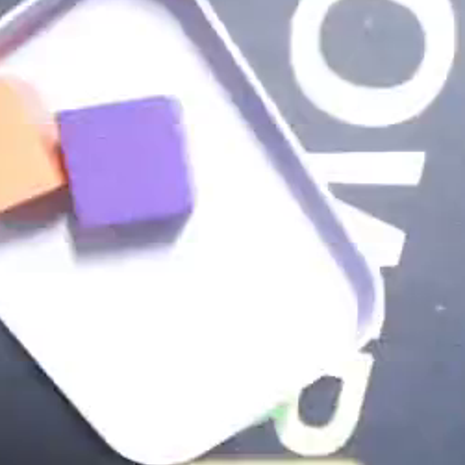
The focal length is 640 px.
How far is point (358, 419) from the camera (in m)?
0.19
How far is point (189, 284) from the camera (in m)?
0.17
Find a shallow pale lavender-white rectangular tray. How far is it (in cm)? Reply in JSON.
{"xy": [249, 208], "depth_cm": 16.9}
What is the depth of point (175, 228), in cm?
16.8
